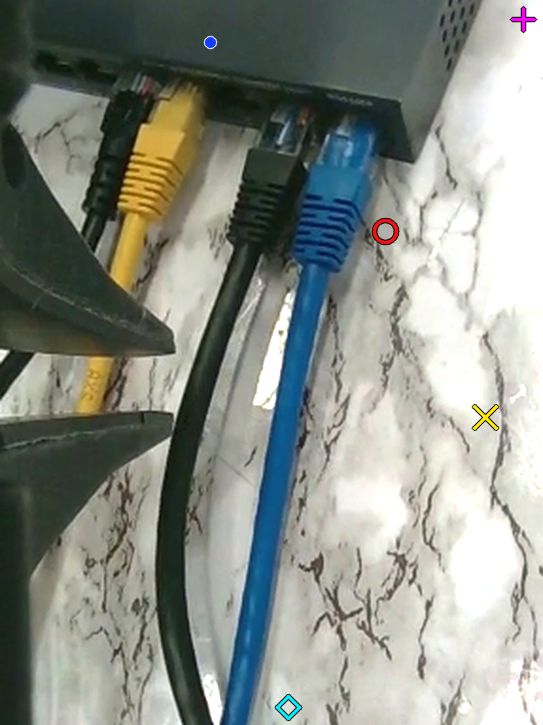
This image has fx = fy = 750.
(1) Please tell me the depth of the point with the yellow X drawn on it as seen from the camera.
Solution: 16 cm.
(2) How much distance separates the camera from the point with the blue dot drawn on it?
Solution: 18 cm.
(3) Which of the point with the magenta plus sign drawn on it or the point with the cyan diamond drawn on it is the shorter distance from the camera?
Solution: The point with the cyan diamond drawn on it.
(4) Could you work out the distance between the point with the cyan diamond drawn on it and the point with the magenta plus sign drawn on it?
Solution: 17 cm.
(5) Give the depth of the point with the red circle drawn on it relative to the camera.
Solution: 18 cm.
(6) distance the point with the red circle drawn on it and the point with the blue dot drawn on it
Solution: 6 cm.
